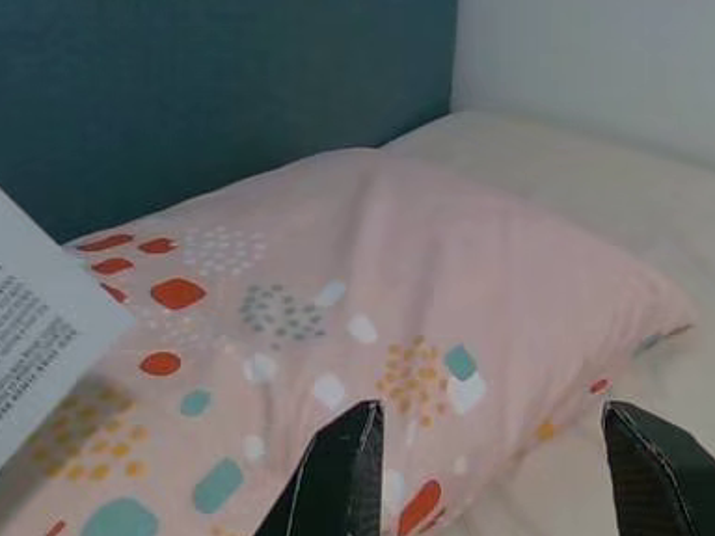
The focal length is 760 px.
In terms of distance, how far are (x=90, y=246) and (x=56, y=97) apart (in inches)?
6.10

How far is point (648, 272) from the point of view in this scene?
1.972ft

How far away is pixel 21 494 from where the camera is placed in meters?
0.351

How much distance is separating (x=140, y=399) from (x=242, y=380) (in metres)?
0.052

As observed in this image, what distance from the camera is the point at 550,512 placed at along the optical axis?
0.474 m

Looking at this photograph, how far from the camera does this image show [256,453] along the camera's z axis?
386 millimetres

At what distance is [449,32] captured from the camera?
0.976 m

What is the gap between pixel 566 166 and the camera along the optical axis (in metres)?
0.896

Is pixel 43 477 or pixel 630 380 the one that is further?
pixel 630 380

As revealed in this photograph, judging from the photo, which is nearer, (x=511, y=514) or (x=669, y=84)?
(x=511, y=514)

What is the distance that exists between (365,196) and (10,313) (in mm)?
329

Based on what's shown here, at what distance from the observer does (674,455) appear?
0.284 ft

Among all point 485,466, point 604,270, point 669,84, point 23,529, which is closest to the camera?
point 23,529

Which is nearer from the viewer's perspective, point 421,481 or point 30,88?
point 421,481

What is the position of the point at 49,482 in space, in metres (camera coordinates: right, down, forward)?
(-0.140, 0.099, 0.356)

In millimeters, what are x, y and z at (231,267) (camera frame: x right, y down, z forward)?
(-77, 0, 485)

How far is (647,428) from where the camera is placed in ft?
0.306

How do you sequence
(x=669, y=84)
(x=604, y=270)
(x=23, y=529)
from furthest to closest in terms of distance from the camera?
(x=669, y=84) > (x=604, y=270) > (x=23, y=529)

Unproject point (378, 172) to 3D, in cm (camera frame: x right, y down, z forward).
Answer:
(1.8, -7.7, 62.1)

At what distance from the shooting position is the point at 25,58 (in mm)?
570

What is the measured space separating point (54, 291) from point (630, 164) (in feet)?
2.507

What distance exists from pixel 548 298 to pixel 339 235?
0.152 metres

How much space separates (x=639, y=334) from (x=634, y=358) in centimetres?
3.4
